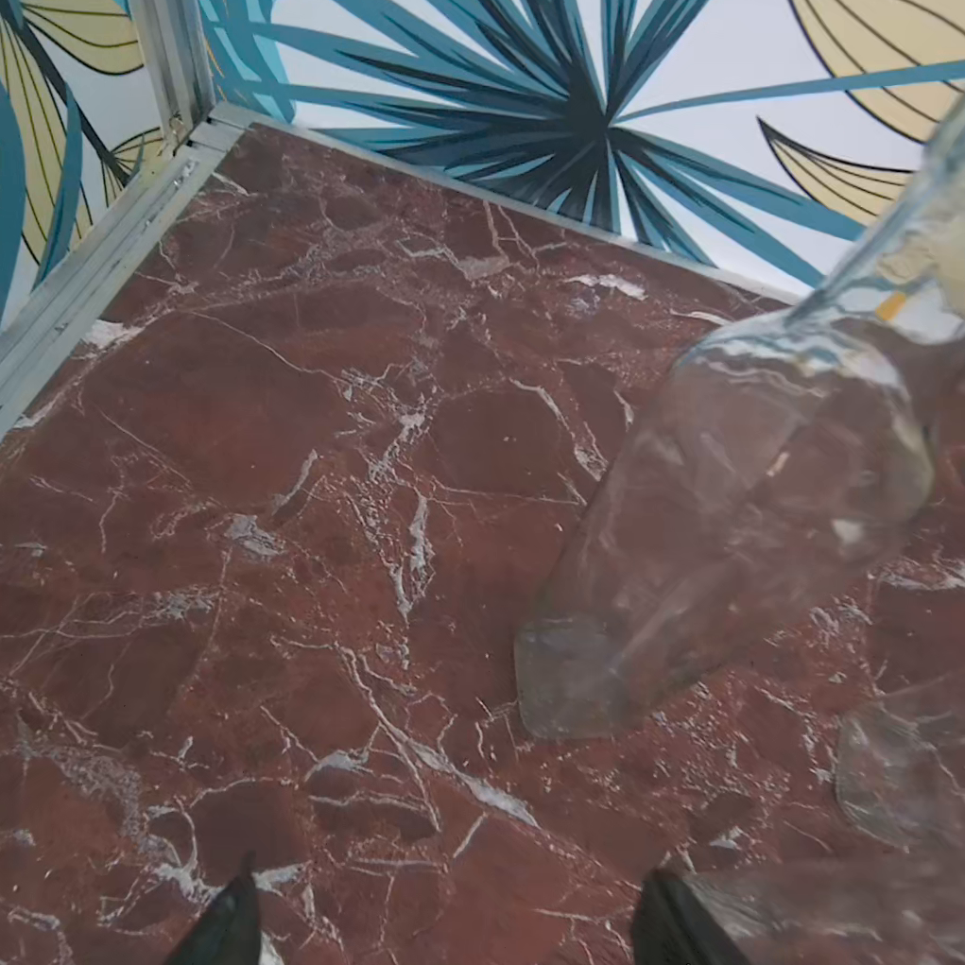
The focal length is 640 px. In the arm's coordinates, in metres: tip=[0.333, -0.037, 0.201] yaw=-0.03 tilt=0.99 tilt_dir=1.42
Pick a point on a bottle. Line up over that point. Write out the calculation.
Bottle: pixel (764, 490)
Where the gripper would land: (366, 909)
Gap right in the picture: about 0.063 m
Gap up in the picture: about 0.068 m
Picture right, in the arm's axes = (cos(yaw), sin(yaw)) = (cos(-0.03), sin(-0.03)) = (1.000, -0.030)
Picture up, in the arm's axes = (-sin(yaw), cos(yaw)) = (0.030, 1.000)
Move = gap right * picture right + gap up * picture up = 0.063 * (1.000, -0.030) + 0.068 * (0.030, 1.000) = (0.065, 0.066) m
New position = tip + move = (0.333, -0.037) + (0.065, 0.066) = (0.398, 0.029) m
Length of the move = sqrt(0.065^2 + 0.066^2) = 0.093 m
Lined up already (within 0.02 m)? 0.093 >= 0.02, so no
